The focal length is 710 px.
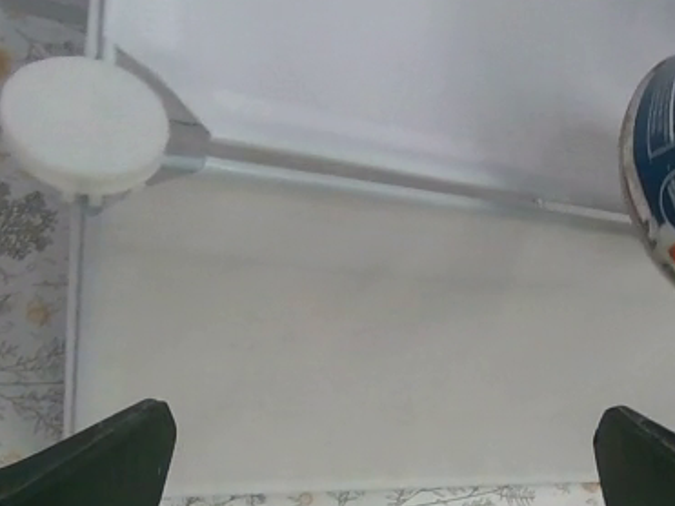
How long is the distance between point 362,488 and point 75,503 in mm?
379

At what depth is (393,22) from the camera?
0.24 meters

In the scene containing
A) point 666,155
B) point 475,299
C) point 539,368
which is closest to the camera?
point 666,155

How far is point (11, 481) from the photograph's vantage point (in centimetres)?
10.1

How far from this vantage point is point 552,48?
0.28 m

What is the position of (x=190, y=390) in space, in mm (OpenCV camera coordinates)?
(-61, 57, 297)

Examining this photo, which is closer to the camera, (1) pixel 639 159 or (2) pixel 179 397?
(1) pixel 639 159

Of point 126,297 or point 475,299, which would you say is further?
point 475,299

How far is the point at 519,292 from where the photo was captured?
10.14 inches

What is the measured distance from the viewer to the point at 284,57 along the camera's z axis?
0.694ft

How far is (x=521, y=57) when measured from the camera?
26.5 centimetres

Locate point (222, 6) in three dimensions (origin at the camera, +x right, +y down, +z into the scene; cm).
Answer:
(-3.2, -7.0, 21.3)

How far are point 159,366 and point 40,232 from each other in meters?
0.27

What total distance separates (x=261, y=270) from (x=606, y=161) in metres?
0.12

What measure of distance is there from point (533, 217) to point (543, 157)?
0.02 meters

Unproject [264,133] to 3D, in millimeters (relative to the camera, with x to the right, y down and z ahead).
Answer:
(-18, -30, 190)

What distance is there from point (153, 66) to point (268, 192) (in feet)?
0.14

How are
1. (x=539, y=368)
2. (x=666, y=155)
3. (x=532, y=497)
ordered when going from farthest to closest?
(x=532, y=497) > (x=539, y=368) > (x=666, y=155)

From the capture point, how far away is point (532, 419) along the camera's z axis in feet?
1.25

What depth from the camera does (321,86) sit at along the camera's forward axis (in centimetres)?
21.0

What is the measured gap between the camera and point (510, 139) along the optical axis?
0.757ft

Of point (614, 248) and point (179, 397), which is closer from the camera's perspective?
point (614, 248)

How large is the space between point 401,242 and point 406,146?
1.22 inches
